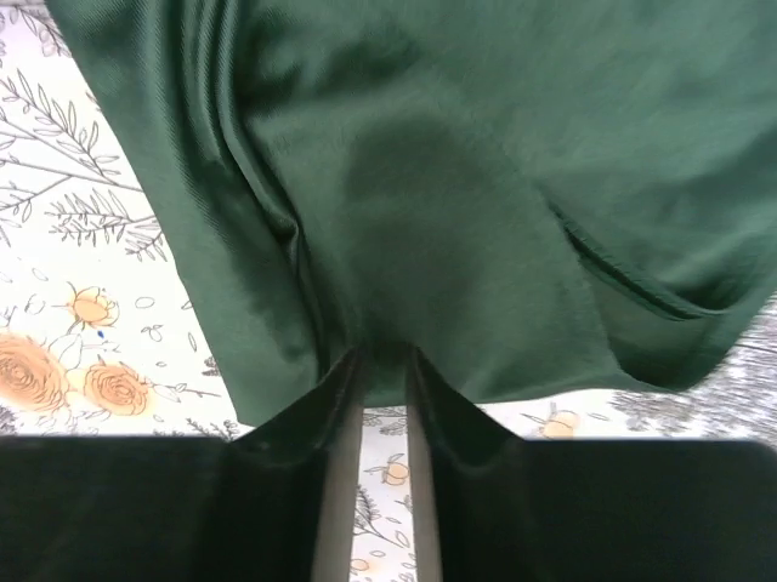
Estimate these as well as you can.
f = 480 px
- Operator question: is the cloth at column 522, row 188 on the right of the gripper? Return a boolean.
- true
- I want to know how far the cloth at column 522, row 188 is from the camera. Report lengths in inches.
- around 5.0 inches
